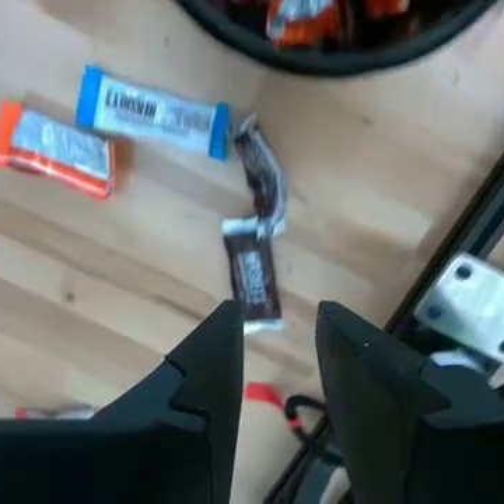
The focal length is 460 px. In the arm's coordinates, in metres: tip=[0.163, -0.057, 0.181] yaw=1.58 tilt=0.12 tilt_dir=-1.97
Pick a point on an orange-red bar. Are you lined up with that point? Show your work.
Orange-red bar: pixel (55, 143)
Where the gripper would land: (298, 186)
Gap right in the picture ≈ -0.148 m
Gap up in the picture ≈ 0.028 m
Picture right, in the arm's axes = (cos(yaw), sin(yaw)) = (cos(1.58), sin(1.58)) = (-0.009, 1.000)
Picture up, in the arm's axes = (-sin(yaw), cos(yaw)) = (-1.000, -0.009)
Move = gap right × picture right + gap up × picture up = -0.148 × (-0.009, 1.000) + 0.028 × (-1.000, -0.009) = (-0.027, -0.148) m
Goal = tip + move = (0.163, -0.057) + (-0.027, -0.148) = (0.136, -0.205) m
Length of the move = √((-0.027)² + (-0.148)²) = 0.150 m
Lined up (within 0.02 m)? 0.150 ≥ 0.02, so no
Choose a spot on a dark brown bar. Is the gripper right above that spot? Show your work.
Dark brown bar: pixel (254, 280)
Where the gripper would land: (298, 186)
Gap right in the picture ≈ -0.028 m
Gap up in the picture ≈ -0.060 m
Picture right, in the arm's axes = (cos(yaw), sin(yaw)) = (cos(1.58), sin(1.58)) = (-0.009, 1.000)
Picture up, in the arm's axes = (-sin(yaw), cos(yaw)) = (-1.000, -0.009)
Move = gap right × picture right + gap up × picture up = -0.028 × (-0.009, 1.000) + (-0.060) × (-1.000, -0.009) = (0.060, -0.027) m
Goal = tip + move = (0.163, -0.057) + (0.060, -0.027) = (0.223, -0.084) m
Length of the move = √(0.060² + (-0.027)²) = 0.066 m
Lined up (within 0.02 m)? 0.066 ≥ 0.02, so no
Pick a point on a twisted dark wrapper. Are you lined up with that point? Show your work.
Twisted dark wrapper: pixel (261, 170)
Where the gripper would land: (298, 186)
Gap right in the picture ≈ -0.023 m
Gap up in the picture ≈ 0.013 m
Picture right, in the arm's axes = (cos(yaw), sin(yaw)) = (cos(1.58), sin(1.58)) = (-0.009, 1.000)
Picture up, in the arm's axes = (-sin(yaw), cos(yaw)) = (-1.000, -0.009)
Move = gap right × picture right + gap up × picture up = -0.023 × (-0.009, 1.000) + 0.013 × (-1.000, -0.009) = (-0.013, -0.023) m
Goal = tip + move = (0.163, -0.057) + (-0.013, -0.023) = (0.150, -0.080) m
Length of the move = √((-0.013)² + (-0.023)²) = 0.026 m
Lined up (within 0.02 m)? 0.026 ≥ 0.02, so no
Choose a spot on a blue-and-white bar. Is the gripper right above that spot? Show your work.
Blue-and-white bar: pixel (153, 112)
Where the gripper would land: (298, 186)
Gap right in the picture ≈ -0.086 m
Gap up in the picture ≈ 0.046 m
Picture right, in the arm's axes = (cos(yaw), sin(yaw)) = (cos(1.58), sin(1.58)) = (-0.009, 1.000)
Picture up, in the arm's axes = (-sin(yaw), cos(yaw)) = (-1.000, -0.009)
Move = gap right × picture right + gap up × picture up = -0.086 × (-0.009, 1.000) + 0.046 × (-1.000, -0.009) = (-0.045, -0.086) m
Goal = tip + move = (0.163, -0.057) + (-0.045, -0.086) = (0.118, -0.143) m
Length of the move = √((-0.045)² + (-0.086)²) = 0.097 m
Lined up (within 0.02 m)? 0.097 ≥ 0.02, so no
